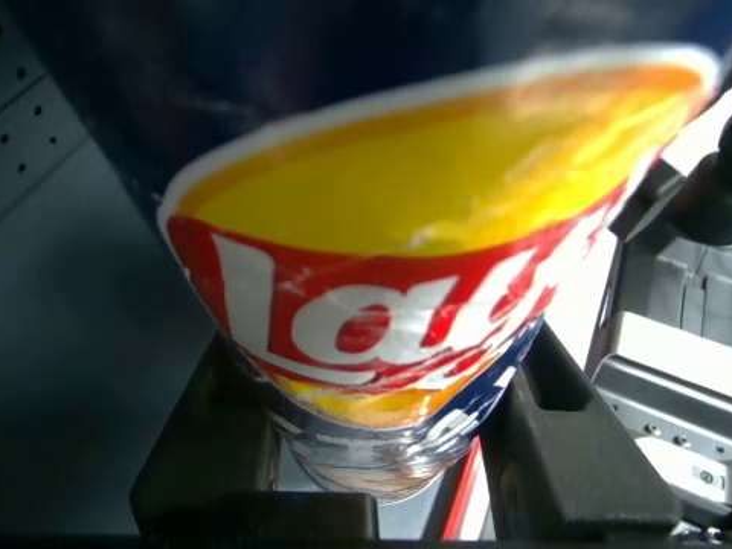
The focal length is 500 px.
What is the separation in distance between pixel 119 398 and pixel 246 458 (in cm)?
20.1

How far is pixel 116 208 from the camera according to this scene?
0.29m

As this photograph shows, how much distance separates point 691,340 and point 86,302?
19.47 inches

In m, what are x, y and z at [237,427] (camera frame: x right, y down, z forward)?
(-0.020, 0.024, 0.076)

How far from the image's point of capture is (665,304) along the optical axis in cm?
49.1

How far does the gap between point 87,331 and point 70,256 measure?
0.151ft

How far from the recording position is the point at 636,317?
478 mm

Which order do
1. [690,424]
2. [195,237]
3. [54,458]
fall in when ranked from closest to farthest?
1. [195,237]
2. [54,458]
3. [690,424]

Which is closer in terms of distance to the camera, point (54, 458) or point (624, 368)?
point (54, 458)

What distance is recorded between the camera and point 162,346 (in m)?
0.26

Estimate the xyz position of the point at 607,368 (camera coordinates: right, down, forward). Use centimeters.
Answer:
(21.5, 8.4, 45.8)

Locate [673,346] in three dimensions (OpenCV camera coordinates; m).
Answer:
(0.276, 0.065, 0.464)

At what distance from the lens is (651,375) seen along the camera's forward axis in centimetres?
45.0

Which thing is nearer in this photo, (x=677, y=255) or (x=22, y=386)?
(x=22, y=386)

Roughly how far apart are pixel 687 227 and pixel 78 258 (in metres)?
0.54

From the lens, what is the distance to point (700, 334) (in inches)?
18.78

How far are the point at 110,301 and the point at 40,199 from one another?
77 mm

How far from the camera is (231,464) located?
0.07 meters

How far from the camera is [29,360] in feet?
0.77

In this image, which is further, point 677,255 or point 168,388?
point 677,255

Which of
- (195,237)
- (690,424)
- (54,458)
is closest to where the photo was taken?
(195,237)

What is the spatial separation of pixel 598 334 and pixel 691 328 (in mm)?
83

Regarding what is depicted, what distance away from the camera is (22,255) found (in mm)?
256
